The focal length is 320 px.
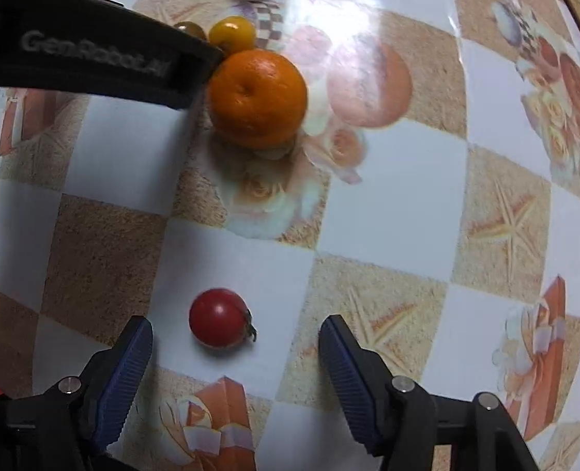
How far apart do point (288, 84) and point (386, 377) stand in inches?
3.89

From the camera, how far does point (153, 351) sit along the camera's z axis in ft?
0.411

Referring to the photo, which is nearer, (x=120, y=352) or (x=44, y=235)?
(x=120, y=352)

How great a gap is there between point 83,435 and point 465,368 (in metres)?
0.151

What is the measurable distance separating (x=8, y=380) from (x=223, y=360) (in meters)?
0.141

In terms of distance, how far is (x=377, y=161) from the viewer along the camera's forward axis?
0.130m

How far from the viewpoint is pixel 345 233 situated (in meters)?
0.129

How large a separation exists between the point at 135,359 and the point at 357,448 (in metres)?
0.105

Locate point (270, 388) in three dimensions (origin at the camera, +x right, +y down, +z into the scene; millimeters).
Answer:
(-6, 64, 124)

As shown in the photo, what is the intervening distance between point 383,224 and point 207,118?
8.9cm

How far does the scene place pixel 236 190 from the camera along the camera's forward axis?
130mm

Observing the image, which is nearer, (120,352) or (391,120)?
(120,352)

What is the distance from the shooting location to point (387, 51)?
13.3cm

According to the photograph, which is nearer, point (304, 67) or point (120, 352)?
point (120, 352)

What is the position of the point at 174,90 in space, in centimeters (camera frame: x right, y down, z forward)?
(-2.7, -3.6, 6.9)

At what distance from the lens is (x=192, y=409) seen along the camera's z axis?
0.121m

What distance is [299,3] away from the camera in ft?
0.443

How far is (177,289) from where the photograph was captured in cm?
12.7

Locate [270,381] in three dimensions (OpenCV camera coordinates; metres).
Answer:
(-0.007, 0.061, 0.124)

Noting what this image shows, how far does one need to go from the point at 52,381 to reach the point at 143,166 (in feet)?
0.411

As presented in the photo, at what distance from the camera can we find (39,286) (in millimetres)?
126
